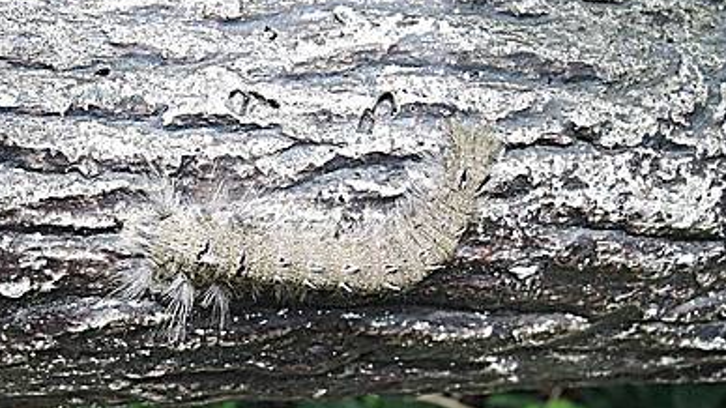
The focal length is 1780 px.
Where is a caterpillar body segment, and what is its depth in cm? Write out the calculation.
Position in the image: (302, 240)
Edge pixels: (122, 277), (474, 206)
Apparent span = sqrt((474 - 122)^2 + (277 - 206)^2) = 359 px
Physical span: about 5.8 cm
Depth = focal length * physical span / apparent span = 1780 * 5.8 / 359 = 28.8 cm
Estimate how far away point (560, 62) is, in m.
0.297
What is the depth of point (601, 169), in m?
0.293
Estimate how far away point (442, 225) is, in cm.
29.0
